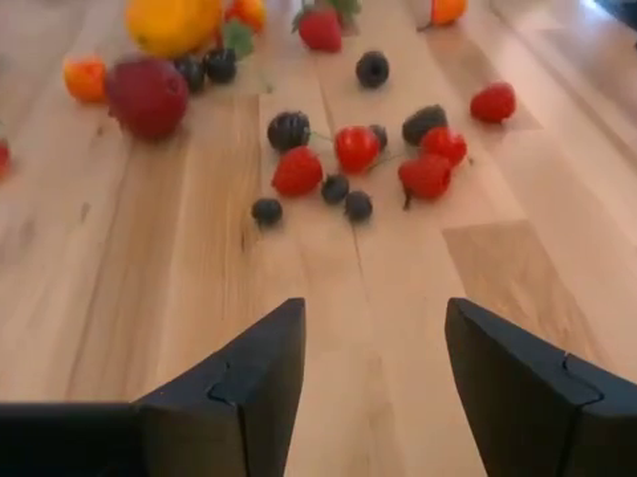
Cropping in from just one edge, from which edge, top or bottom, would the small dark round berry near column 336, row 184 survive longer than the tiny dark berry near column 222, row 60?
Top
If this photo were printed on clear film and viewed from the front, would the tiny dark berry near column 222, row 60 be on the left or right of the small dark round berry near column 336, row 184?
Left
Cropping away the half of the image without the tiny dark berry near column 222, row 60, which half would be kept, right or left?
Left
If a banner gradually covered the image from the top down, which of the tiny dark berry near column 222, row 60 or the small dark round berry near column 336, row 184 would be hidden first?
The tiny dark berry
